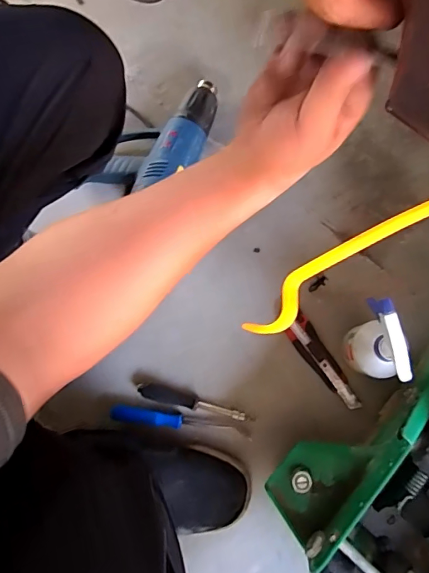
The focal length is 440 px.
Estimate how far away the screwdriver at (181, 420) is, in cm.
63.9
